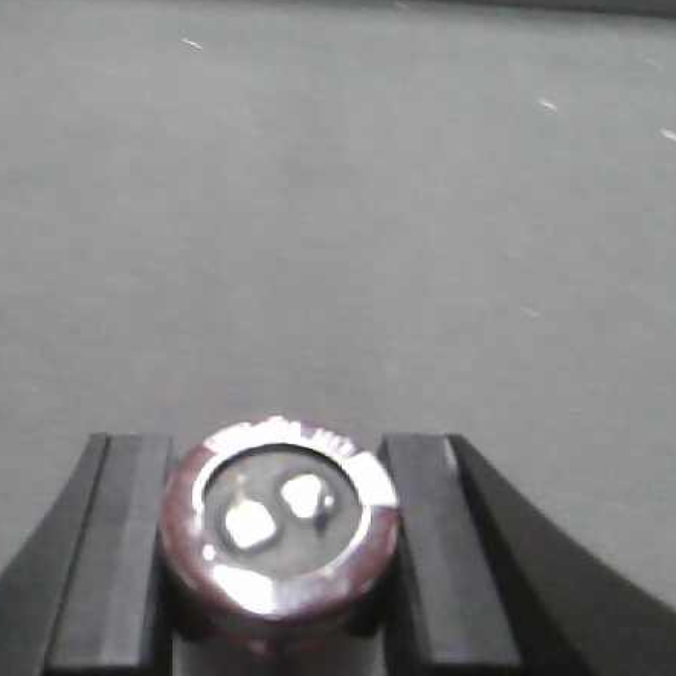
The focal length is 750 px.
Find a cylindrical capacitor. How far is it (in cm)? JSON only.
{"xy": [281, 515], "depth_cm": 9.1}
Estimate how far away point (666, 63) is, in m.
0.671
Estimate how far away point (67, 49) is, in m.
0.644
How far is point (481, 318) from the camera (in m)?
0.448
